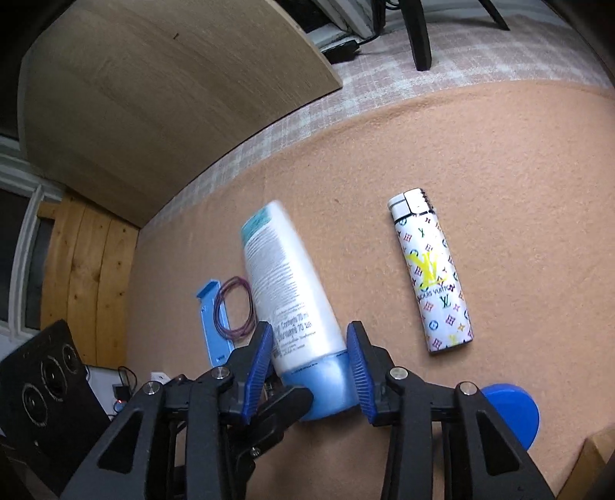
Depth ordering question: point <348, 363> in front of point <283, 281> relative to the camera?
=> yes
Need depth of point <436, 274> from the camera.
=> 98 millimetres
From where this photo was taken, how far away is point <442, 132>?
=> 113 millimetres
